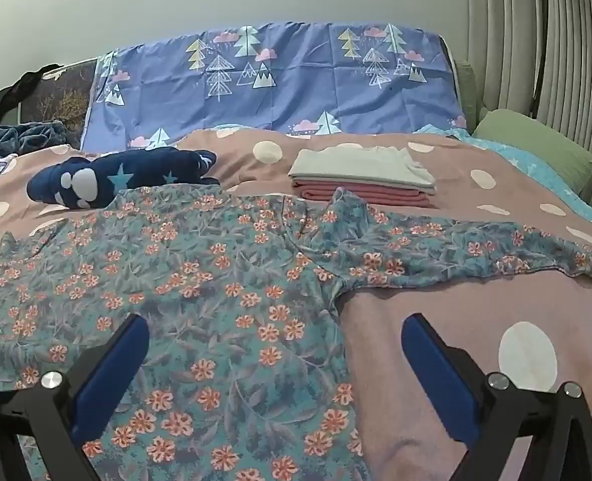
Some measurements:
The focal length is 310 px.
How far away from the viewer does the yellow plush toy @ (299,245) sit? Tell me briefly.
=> I can't tell, because I don't see any yellow plush toy.
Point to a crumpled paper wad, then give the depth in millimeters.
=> No crumpled paper wad in view, so I can't say.
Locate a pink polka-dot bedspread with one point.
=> (499,361)
